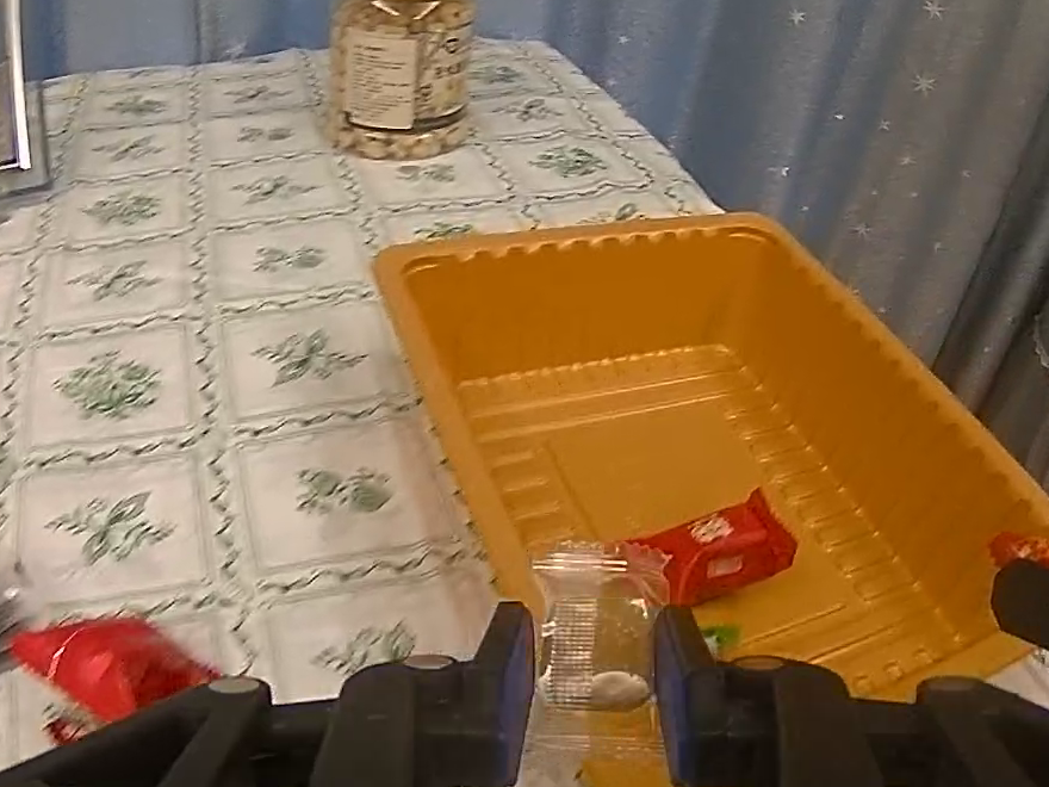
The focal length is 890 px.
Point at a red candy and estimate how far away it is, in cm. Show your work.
Position in the image: (730, 549)
Endpoints: (703, 517), (732, 589)
Apparent span = √((732 − 703)² + (589 − 517)²) = 78 px
Real span ≈ 3.0 cm
Distance = focal length × real span / apparent span = 890 × 3.0 / 78 = 34.2 cm
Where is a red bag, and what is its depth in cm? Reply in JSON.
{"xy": [115, 667], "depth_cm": 23.1}
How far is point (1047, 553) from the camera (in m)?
0.201
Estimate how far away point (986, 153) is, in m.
1.194
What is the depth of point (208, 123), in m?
0.593
